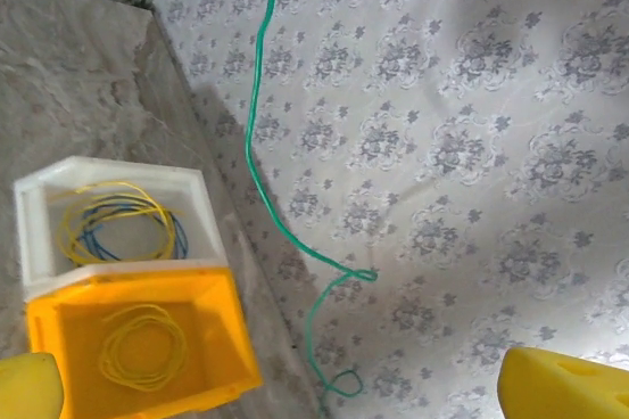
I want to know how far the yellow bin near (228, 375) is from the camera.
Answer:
Approximately 0.439 metres.
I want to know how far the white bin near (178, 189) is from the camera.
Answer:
Approximately 0.502 metres.
